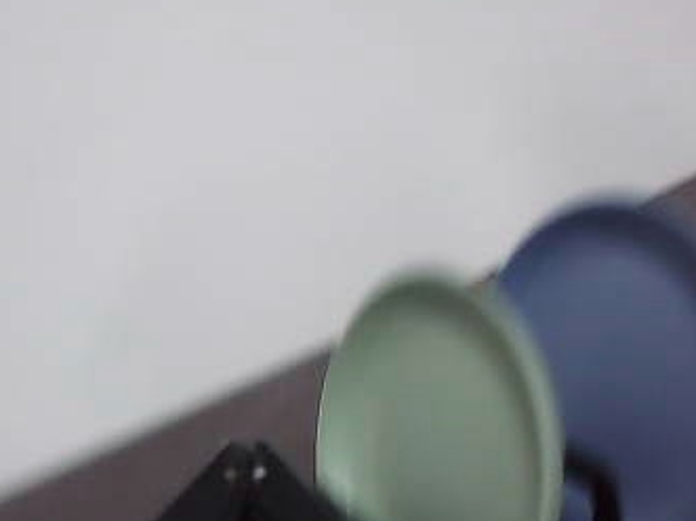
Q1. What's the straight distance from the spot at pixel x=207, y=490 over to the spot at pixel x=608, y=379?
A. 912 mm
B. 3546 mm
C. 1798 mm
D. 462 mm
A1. D.

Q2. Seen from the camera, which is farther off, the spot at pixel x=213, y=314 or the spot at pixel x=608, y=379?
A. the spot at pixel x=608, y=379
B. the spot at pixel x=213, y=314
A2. B.

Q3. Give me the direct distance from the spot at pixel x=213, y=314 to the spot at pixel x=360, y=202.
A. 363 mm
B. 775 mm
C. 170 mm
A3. C.

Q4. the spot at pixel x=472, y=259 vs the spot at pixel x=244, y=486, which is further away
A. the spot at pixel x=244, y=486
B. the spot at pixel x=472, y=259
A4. B.

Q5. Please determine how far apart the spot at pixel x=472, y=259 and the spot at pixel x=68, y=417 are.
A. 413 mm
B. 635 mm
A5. A.

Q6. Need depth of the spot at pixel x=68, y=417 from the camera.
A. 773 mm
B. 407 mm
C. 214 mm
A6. A.

